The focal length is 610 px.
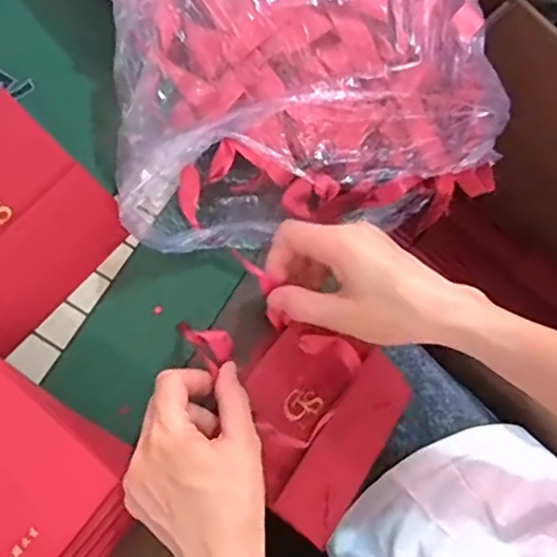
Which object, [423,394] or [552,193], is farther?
[552,193]

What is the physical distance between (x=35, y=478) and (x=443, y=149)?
35.8 centimetres

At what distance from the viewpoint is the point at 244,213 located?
1.568ft

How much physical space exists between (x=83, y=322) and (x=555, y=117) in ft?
2.081

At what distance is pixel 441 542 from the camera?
1.613ft

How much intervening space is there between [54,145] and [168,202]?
9.6cm

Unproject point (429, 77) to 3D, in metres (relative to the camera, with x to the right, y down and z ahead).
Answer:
(0.104, -0.140, 0.412)

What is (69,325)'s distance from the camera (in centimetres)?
45.8

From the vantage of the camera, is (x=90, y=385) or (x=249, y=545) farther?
(x=90, y=385)

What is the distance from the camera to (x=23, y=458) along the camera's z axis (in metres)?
0.391

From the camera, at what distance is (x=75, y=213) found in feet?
1.464

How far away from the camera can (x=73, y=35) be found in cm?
51.2

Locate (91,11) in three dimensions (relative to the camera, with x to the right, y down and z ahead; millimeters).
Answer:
(-165, -235, 511)

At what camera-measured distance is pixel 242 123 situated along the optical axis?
0.421 metres

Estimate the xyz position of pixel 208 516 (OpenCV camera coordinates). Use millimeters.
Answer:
(-39, 129, 345)

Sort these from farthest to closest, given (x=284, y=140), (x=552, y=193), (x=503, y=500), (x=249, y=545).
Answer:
(x=552, y=193) → (x=503, y=500) → (x=284, y=140) → (x=249, y=545)

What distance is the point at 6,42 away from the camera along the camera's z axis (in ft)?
1.680

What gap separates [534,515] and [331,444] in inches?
6.81

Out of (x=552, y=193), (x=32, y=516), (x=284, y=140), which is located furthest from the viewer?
(x=552, y=193)

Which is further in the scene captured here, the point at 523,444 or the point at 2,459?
the point at 523,444

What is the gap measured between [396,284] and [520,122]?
0.545m

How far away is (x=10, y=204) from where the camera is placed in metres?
0.422
